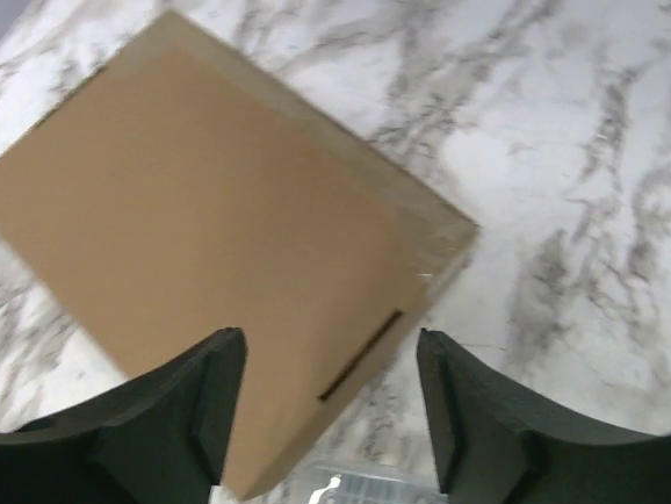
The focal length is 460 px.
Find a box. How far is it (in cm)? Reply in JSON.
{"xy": [182, 202], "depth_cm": 26.1}
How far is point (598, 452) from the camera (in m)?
0.046
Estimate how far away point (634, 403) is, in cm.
26.4
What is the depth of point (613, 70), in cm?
33.3
